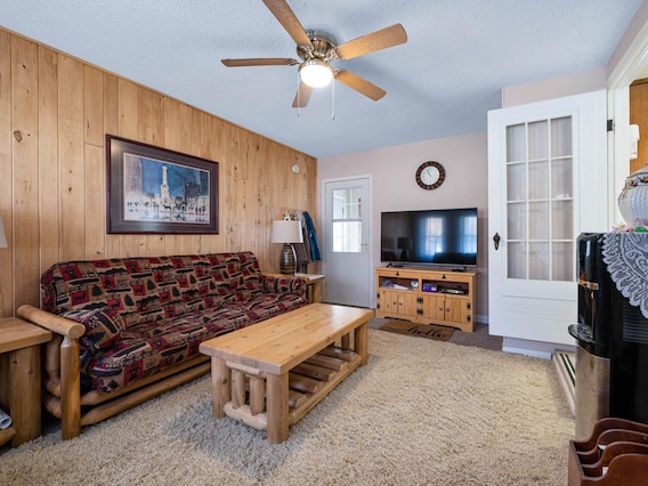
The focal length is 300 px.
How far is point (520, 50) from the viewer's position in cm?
204

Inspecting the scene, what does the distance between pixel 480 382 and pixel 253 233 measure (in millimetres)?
2869

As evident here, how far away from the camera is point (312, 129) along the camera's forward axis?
3.63 metres

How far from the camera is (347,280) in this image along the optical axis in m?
4.73

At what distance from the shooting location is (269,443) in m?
1.53

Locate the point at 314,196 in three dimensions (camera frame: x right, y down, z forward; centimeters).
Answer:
(-15, -77, 495)

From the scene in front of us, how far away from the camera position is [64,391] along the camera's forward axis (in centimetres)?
160

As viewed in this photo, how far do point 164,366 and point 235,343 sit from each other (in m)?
0.54

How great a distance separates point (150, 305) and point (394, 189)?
130 inches

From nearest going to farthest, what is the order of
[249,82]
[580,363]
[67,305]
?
[580,363] → [67,305] → [249,82]

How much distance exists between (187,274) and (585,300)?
279 cm

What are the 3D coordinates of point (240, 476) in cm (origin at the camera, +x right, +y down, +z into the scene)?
(-36, 103, 132)

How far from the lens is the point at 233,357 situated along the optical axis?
1.61 metres

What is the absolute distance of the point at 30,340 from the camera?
157cm

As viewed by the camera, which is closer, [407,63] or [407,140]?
[407,63]

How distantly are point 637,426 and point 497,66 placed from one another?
2.42m

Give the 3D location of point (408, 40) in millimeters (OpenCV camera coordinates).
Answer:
(573, -1353, 1958)

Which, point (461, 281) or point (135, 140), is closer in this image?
point (135, 140)

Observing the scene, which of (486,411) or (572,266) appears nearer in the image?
(486,411)

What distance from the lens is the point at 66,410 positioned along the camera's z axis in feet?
5.25

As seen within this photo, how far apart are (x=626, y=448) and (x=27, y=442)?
2481 mm

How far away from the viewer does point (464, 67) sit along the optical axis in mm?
2263

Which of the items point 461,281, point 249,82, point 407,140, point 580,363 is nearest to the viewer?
point 580,363
